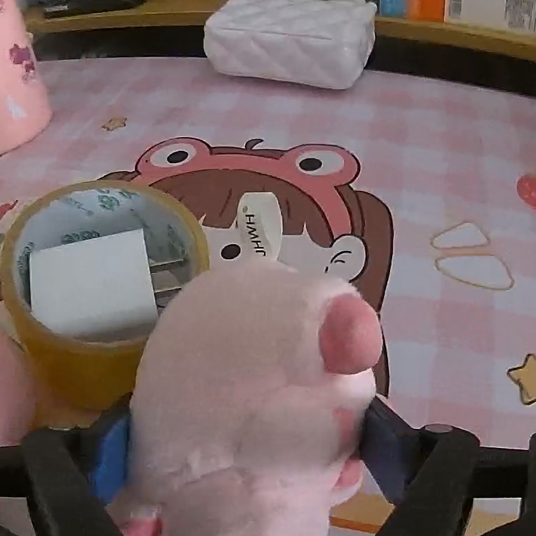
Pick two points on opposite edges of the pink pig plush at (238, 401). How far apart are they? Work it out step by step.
Real size ≈ 5.5 cm
Opposite edges: (134, 386), (362, 421)
Apparent size = sqrt((362 - 134)^2 + (421 - 386)^2) = 231 px
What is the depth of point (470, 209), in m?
0.26
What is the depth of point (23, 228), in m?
0.19
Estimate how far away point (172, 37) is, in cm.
47.5
